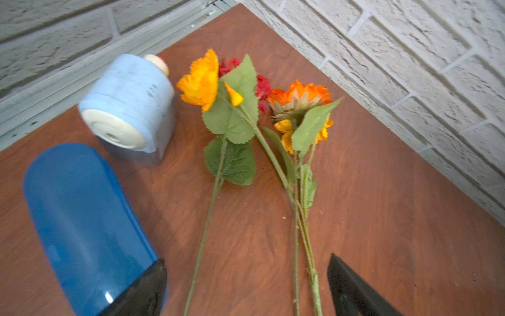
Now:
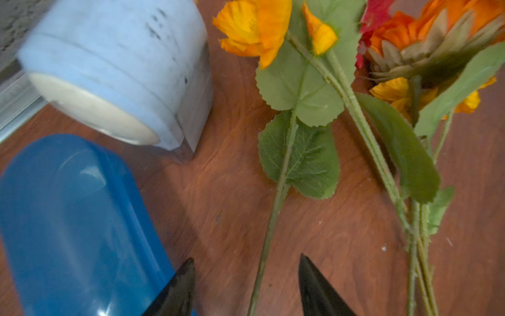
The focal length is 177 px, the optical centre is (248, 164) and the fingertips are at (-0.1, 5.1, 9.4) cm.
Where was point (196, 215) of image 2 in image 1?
[161, 201]
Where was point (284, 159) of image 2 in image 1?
[220, 162]
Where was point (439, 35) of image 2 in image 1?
[296, 100]
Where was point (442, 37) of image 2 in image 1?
[296, 101]
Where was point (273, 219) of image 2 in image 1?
[213, 198]
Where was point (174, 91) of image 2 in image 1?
[157, 120]
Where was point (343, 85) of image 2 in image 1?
[251, 122]
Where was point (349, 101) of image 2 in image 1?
[255, 130]
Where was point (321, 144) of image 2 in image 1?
[243, 155]
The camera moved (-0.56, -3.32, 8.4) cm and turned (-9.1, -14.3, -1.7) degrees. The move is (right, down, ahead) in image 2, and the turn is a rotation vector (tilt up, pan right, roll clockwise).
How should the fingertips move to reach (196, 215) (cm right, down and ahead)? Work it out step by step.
In image 1: (161, 201)
Lens distortion: small
With the camera's turn undone = (161, 201) rotated by (9.1, 14.3, 1.7) degrees = (211, 169)
Shift in y = 169 − 215 = -46 px
Pixels from centre = 169 − 164 = 5 px
Depth = (focal length × move down − pixels from centre × move ahead) ÷ shift = (177 × (-3.32) − 5 × 8.4) ÷ (-46) = (-587.64 − 42) ÷ (-46) = -629.64 ÷ (-46) = 13.7 cm
Right of the camera ≈ -4.0 cm
Down from the camera ≈ 3.6 cm
From the fingertips = (right, down, depth) − fingertips = (-4.0, 3.6, 13.7) − (-0.1, 5.1, 9.4) = (-3.9, -1.5, 4.3) cm
Would closing now pinch that exact spot? no
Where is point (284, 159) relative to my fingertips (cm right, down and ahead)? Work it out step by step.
In image 1: (220, 162)
Lens distortion: small
With the camera's turn undone = (220, 162) rotated by (9.1, 14.3, 1.7) degrees = (265, 133)
Shift in y = 133 − 159 = -26 px
Pixels from centre = 133 − 164 = -31 px
Depth = (focal length × move down − pixels from centre × move ahead) ÷ shift = (177 × (-3.32) − (-31) × 8.4) ÷ (-26) = (-587.64 − (-260.4)) ÷ (-26) = -327.24 ÷ (-26) = 12.6 cm
Right of the camera = (x − centre x) × depth ÷ focal length = (284 − 248) × 12.6 ÷ 177 = 2.6 cm
Down from the camera = (y − centre y) × depth ÷ focal length = (159 − 164) × 12.6 ÷ 177 = -0.4 cm
From the fingertips = (right, down, depth) − fingertips = (2.6, -0.4, 12.6) − (-0.1, 5.1, 9.4) = (2.7, -5.5, 3.2) cm
Would closing now pinch that exact spot? no
